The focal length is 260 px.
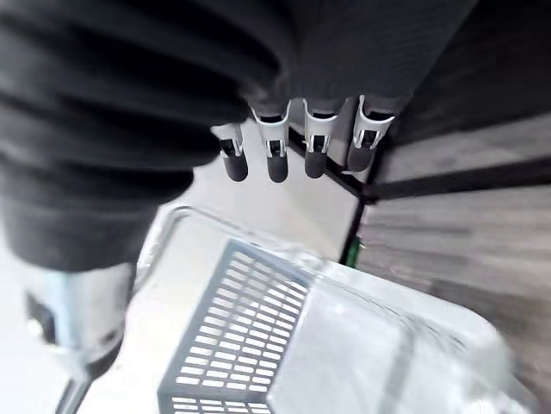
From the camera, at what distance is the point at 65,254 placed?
7.6 cm

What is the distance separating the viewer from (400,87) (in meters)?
0.07

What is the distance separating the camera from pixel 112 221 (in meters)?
0.07

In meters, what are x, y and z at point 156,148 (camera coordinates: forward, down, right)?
(0.063, -0.017, -0.027)

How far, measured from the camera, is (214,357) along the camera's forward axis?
0.40 metres

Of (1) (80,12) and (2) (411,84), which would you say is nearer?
(1) (80,12)

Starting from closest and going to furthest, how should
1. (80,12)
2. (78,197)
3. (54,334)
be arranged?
(80,12) < (78,197) < (54,334)

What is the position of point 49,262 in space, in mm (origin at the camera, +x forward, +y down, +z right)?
(77, 13, -65)

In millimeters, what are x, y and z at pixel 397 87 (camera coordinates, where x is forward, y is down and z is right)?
(72, -36, 36)

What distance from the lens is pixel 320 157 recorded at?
185 mm

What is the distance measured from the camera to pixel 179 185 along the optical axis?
0.251 feet

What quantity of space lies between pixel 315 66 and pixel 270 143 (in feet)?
0.31

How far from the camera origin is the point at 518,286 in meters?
0.52

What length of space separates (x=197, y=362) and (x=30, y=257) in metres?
0.38

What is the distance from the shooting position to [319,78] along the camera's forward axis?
69 millimetres

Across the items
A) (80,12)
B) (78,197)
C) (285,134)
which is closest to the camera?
(80,12)

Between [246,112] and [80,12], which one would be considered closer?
[80,12]

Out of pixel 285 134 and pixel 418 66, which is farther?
pixel 285 134

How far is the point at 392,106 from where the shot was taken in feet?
0.37

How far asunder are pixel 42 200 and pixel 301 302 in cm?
47.6

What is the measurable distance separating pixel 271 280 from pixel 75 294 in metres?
0.39

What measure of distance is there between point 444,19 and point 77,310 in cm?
13.8
